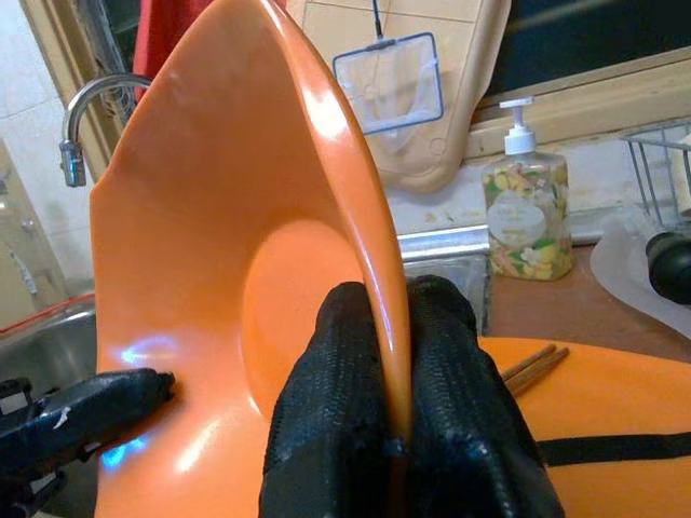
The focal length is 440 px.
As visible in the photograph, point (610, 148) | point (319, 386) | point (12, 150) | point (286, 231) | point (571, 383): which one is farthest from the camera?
point (12, 150)

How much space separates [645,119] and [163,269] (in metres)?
0.539

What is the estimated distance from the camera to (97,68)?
0.790 m

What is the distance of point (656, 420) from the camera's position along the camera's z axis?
0.763ft

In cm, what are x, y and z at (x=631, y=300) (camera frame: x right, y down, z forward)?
(22.5, 3.8, 34.1)

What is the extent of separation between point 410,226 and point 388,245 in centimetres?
56.4

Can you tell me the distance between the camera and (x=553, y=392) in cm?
27.4

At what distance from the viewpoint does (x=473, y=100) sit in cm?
54.6

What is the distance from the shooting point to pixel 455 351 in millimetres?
63

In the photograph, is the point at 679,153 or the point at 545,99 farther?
the point at 545,99

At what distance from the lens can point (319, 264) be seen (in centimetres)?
16.3

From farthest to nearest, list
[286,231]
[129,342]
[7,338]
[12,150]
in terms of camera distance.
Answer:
[12,150], [7,338], [129,342], [286,231]

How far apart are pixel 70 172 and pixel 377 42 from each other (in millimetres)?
424

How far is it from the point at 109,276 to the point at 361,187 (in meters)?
0.192

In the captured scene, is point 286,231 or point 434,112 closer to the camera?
point 286,231

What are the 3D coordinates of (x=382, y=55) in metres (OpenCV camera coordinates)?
(0.044, -0.242, 0.529)

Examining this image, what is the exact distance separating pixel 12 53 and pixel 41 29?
0.099 metres

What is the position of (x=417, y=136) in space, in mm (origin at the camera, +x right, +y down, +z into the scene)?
(92, -152, 563)

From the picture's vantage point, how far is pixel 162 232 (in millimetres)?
212

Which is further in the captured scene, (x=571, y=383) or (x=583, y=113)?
(x=583, y=113)

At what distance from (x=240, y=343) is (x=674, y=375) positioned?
252 millimetres

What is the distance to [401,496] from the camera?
2.37 inches

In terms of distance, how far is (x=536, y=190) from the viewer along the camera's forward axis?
0.424m
